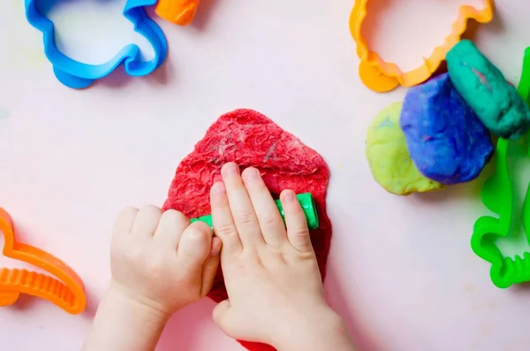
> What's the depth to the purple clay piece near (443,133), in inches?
Roughly 17 inches from the viewpoint.
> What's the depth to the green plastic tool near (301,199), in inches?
Roughly 18 inches from the viewpoint.
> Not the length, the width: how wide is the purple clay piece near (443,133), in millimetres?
Close to 40 millimetres.
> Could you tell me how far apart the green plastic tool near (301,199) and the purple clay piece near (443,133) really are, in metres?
Close to 0.09 metres.
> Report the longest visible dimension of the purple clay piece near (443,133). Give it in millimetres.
Probably 57 millimetres.
